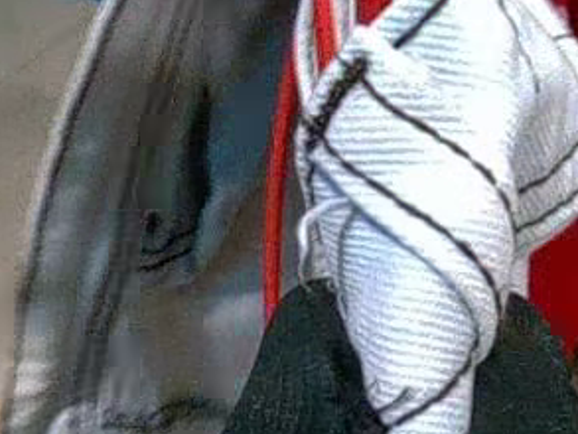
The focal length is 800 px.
I need to know if the surface at (x=474, y=263) is closer than 80 mm to the camera. Write 1 for yes and 0 for no.
1

Let me know the depth of the surface at (x=294, y=385). I need it in mm. Tell me briefly.
Roughly 64 mm from the viewpoint.

Tell me how far into the scene the surface at (x=302, y=387) sits, measured from the camera. I need it in mm. Tell me briefly.
I'd say 64 mm.

Give the 3D distance separating the surface at (x=302, y=387) and the surface at (x=472, y=358). I need it in mm. Tell me briefly.
14 mm or so.

